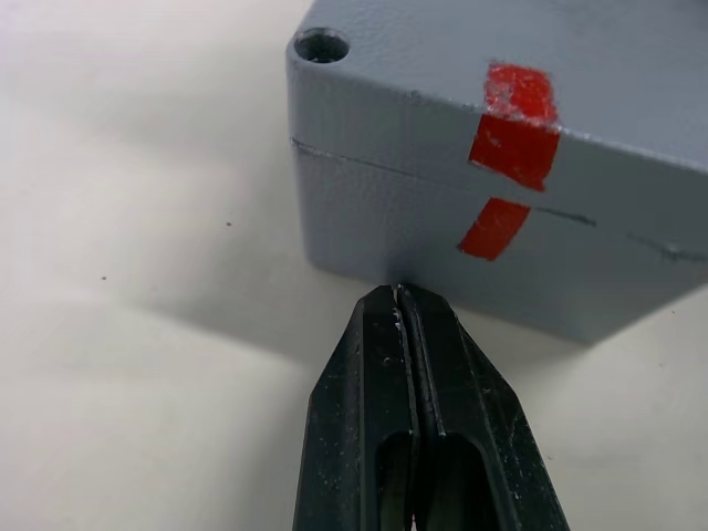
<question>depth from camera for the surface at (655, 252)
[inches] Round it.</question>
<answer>3</answer>
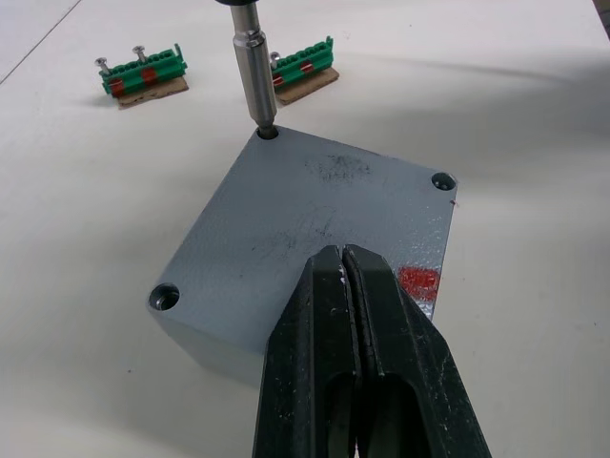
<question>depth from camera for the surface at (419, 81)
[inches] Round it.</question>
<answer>10</answer>
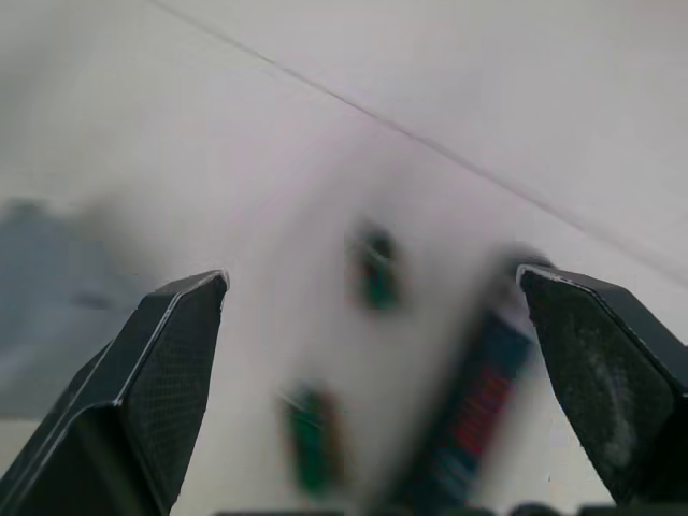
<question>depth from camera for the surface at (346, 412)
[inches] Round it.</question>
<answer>8</answer>
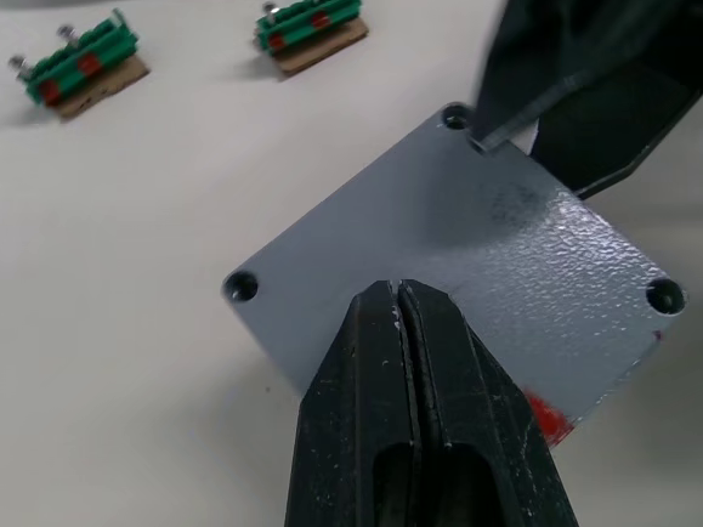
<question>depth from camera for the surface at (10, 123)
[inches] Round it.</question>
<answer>8</answer>
